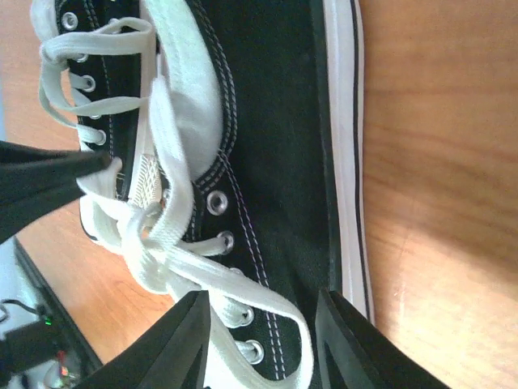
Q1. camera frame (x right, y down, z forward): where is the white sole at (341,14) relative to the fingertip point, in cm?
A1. (2.6, -9.2, 0.7)

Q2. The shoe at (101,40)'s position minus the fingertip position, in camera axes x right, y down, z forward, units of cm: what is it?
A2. (-7.9, -10.9, 5.9)

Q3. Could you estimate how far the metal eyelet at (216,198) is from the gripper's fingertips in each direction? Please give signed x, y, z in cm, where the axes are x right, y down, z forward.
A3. (-1.8, -3.2, 2.8)

